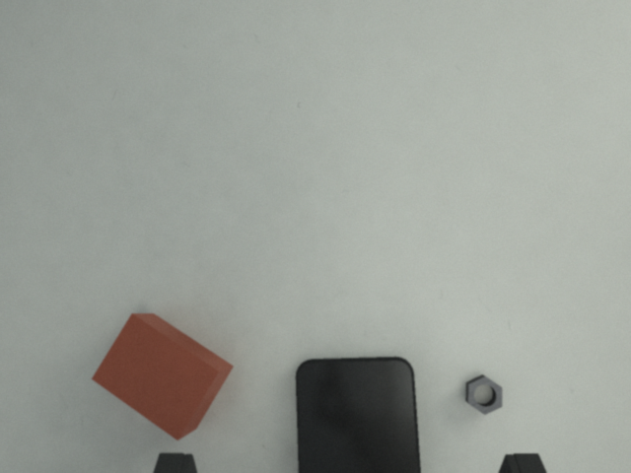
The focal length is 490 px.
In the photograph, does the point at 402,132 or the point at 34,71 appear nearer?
the point at 402,132

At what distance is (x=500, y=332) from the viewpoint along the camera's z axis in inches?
11.94

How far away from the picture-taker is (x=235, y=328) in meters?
0.33

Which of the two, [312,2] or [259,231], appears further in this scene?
[312,2]

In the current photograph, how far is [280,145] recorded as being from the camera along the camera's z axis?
0.34 metres

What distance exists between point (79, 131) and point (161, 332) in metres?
0.17

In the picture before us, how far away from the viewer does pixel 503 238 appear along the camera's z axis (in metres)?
0.31

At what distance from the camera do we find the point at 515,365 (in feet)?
0.98

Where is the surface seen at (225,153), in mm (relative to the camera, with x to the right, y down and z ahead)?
(-64, -59, 346)

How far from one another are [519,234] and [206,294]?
8.21 inches

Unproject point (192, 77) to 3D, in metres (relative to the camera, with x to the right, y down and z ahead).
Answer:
(-0.090, -0.117, 0.359)

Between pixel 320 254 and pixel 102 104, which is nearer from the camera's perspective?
pixel 320 254

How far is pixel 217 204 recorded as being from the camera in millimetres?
341

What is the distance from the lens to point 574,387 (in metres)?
0.29

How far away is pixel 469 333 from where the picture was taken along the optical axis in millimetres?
305

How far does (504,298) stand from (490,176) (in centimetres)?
7.9
